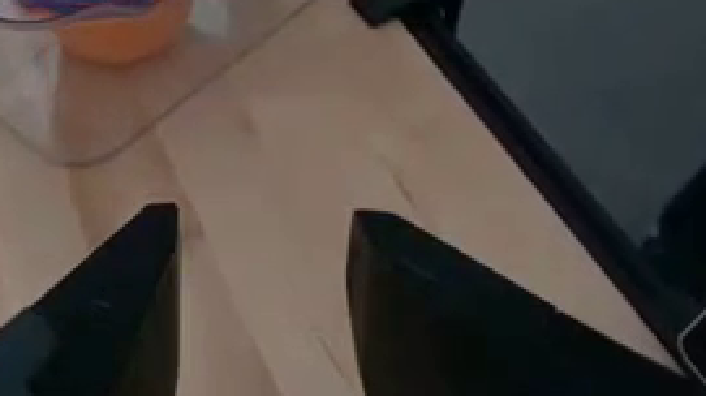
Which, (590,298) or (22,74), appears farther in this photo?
(22,74)

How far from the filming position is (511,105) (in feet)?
1.46

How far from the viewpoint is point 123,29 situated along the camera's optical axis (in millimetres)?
433

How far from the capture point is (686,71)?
1745 millimetres

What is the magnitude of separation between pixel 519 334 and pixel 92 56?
0.40m

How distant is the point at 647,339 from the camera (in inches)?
14.84

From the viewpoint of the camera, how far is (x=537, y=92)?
1.68 meters

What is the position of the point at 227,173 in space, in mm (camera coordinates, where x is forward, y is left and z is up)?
(404, 61, 12)

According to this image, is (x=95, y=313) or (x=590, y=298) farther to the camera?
(x=590, y=298)

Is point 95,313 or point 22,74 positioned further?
point 22,74

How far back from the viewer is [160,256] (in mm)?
86

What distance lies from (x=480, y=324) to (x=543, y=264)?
325 mm

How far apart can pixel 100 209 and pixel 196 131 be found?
0.06m

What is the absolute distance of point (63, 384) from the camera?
2.38 inches

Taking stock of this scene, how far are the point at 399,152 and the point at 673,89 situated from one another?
4.674ft

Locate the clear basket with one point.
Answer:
(141, 74)

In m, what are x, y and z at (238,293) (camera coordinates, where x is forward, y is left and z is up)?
(0.368, 0.050, -0.041)

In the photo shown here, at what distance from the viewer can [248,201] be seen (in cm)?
39.6
